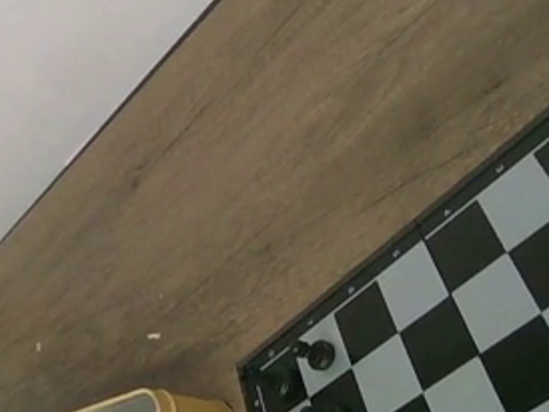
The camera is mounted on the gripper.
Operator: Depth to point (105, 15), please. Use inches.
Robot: Approximately 26 inches.
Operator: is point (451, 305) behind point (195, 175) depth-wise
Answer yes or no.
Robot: No.
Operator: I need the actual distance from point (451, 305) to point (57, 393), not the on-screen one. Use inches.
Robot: Approximately 16 inches.
